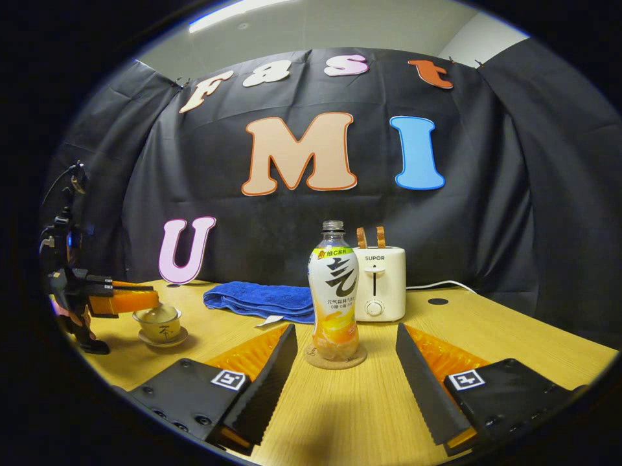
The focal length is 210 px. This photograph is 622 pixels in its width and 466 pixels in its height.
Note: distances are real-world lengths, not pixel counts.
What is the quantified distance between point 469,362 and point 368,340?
253 mm

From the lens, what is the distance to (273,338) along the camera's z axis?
4.79 inches

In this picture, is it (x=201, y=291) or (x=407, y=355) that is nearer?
(x=407, y=355)

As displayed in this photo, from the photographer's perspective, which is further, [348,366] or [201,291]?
[201,291]

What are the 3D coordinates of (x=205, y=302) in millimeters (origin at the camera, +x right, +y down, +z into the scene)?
(-272, 190, 449)

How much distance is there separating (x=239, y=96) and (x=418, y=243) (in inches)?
38.42

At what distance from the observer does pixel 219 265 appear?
0.716 metres

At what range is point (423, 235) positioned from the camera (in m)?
0.548

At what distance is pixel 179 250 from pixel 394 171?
33.60 inches

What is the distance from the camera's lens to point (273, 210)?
0.664m

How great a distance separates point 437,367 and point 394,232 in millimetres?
547

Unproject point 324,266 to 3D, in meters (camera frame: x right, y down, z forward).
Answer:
(0.015, 0.042, 0.223)

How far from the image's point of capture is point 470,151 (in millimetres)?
489

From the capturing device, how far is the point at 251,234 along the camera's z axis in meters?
0.680

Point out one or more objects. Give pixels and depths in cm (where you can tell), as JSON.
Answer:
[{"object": "coaster", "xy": [336, 364], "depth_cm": 22.2}, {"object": "water bottle", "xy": [334, 299]}, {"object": "teacup", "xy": [158, 321]}]

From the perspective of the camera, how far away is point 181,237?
72.4 centimetres

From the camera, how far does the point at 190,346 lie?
248mm

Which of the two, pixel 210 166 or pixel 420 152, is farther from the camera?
pixel 210 166
